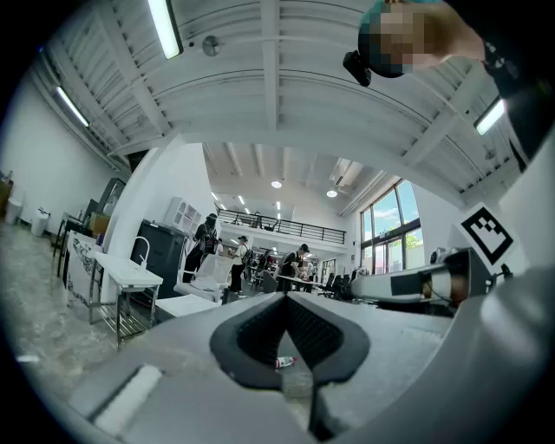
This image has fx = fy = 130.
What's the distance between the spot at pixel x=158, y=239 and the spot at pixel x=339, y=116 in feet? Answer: 8.5
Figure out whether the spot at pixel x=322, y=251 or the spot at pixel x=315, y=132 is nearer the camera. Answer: spot at pixel x=315, y=132
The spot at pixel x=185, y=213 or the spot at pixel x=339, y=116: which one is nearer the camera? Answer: spot at pixel x=339, y=116
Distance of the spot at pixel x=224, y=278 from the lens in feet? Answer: 4.9
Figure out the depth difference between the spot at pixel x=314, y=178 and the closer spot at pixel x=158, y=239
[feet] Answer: 16.6
